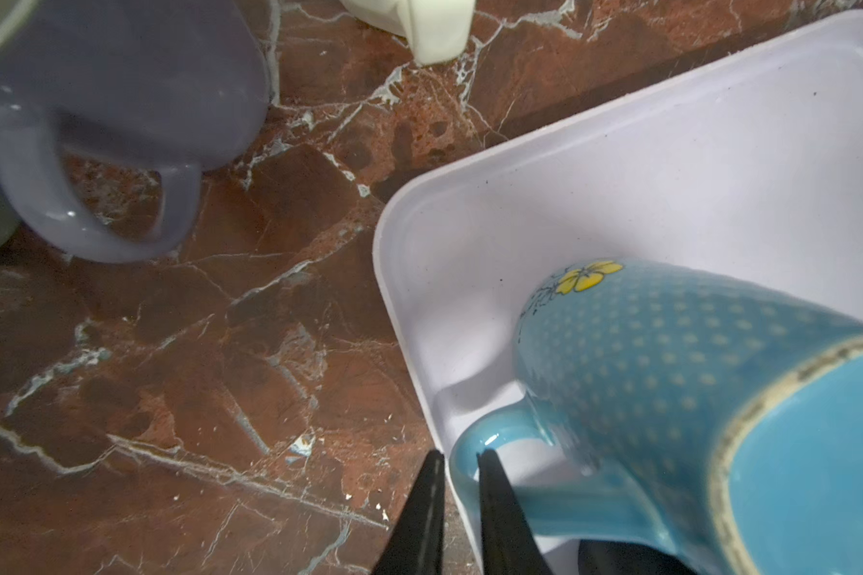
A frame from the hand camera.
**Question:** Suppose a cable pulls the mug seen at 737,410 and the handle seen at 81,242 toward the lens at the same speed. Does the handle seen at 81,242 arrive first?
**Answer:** no

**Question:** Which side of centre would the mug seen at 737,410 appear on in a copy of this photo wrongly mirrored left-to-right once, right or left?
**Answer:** left

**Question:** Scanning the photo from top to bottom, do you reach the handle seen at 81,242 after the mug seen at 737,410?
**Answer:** no

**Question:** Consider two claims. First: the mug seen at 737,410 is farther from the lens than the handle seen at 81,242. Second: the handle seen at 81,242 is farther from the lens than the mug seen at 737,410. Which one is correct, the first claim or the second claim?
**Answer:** the second claim

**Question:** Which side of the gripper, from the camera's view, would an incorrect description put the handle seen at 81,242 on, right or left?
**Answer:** right

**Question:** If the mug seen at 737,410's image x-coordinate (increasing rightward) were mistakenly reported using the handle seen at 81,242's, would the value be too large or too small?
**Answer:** too small

